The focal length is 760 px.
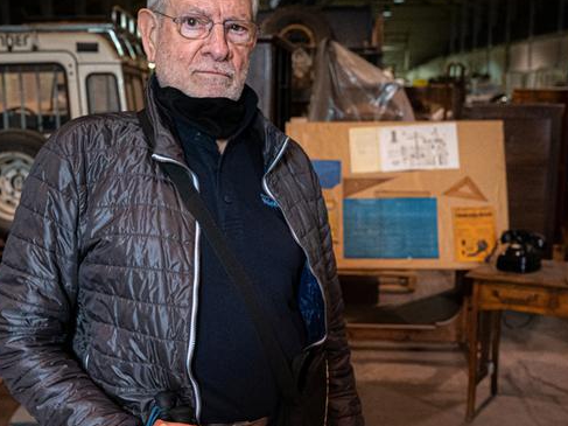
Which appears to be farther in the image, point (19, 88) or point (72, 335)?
point (19, 88)

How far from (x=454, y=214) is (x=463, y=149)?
388mm

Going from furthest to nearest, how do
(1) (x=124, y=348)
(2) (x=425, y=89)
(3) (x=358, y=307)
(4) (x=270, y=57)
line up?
1. (2) (x=425, y=89)
2. (3) (x=358, y=307)
3. (4) (x=270, y=57)
4. (1) (x=124, y=348)

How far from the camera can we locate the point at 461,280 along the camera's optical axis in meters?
5.21

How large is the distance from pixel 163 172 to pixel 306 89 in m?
6.34

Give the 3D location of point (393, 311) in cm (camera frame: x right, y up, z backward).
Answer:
(83, -74, -581)

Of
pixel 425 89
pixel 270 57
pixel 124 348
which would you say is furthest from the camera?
pixel 425 89

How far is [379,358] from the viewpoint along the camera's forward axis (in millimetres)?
4866

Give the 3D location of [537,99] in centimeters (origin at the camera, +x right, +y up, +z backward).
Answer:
(255, 114, -784)

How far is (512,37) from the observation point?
26171 millimetres

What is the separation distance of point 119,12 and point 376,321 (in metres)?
4.59

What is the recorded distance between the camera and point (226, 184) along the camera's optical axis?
150cm

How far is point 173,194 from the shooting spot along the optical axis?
1.42 m

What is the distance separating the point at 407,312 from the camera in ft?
19.1

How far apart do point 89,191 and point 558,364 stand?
13.5ft

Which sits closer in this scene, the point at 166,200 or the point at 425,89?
the point at 166,200

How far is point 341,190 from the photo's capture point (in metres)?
4.64

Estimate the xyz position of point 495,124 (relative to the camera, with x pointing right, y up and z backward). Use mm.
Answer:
(1251, 527, -4606)

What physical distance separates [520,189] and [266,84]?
194 cm

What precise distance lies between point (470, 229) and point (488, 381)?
902 millimetres

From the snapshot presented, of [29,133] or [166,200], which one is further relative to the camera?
[29,133]

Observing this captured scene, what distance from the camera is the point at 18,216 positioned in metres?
1.40

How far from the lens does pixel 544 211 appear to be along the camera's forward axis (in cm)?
514
